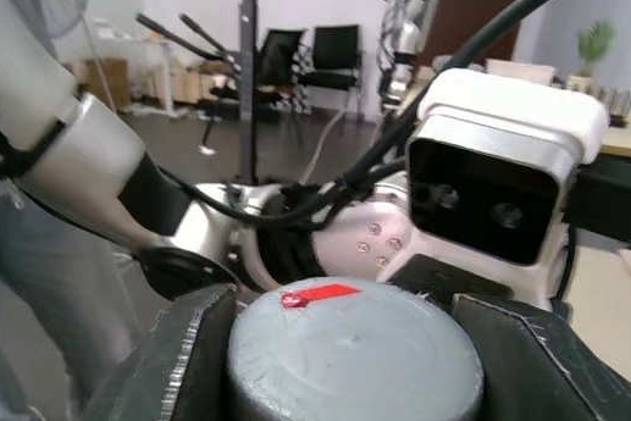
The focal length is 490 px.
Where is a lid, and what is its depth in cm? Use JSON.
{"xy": [354, 377], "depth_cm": 7.7}
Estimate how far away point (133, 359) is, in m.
0.07
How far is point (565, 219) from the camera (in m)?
0.12
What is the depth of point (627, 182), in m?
0.11
